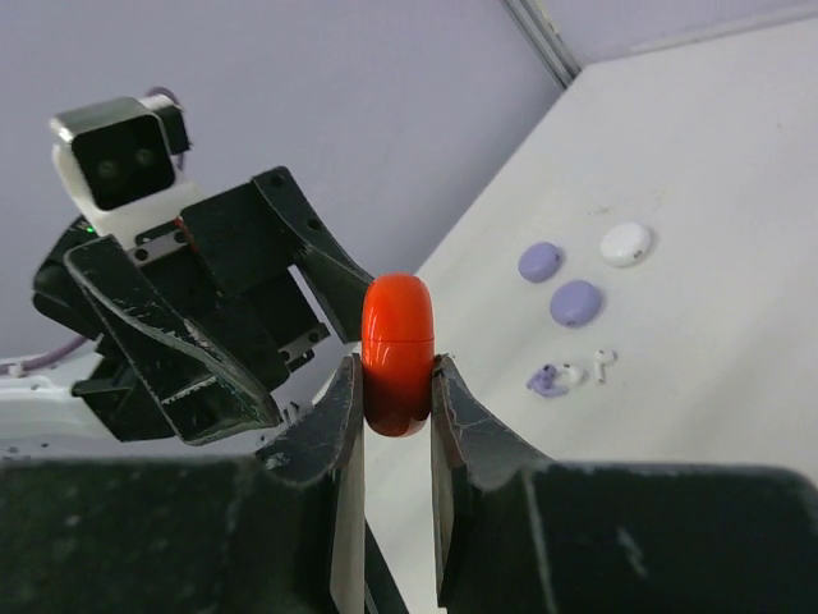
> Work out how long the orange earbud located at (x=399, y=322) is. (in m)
0.044m
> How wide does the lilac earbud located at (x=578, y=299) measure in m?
0.046m
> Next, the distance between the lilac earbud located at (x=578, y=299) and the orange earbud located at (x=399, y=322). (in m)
0.384m
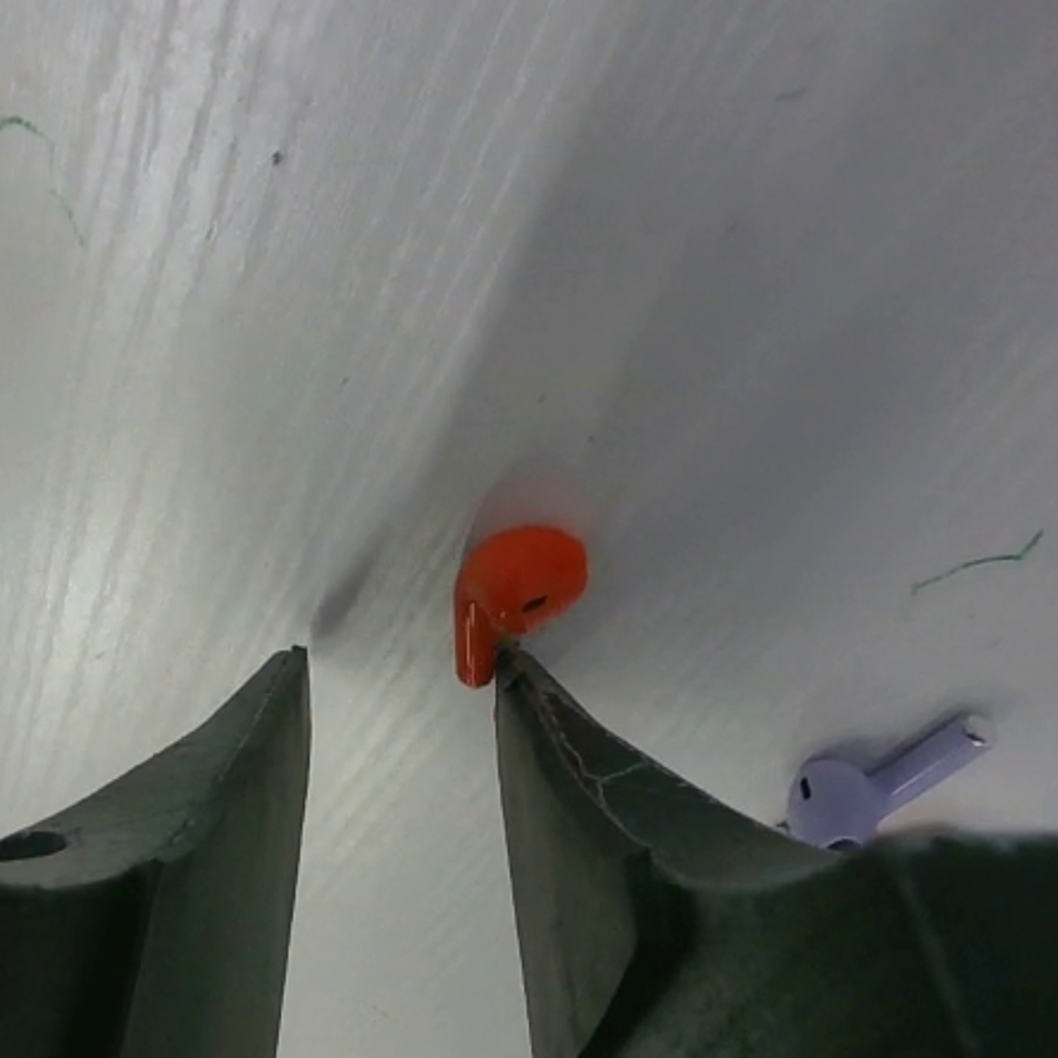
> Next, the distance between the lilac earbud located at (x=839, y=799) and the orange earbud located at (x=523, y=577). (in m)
0.064m
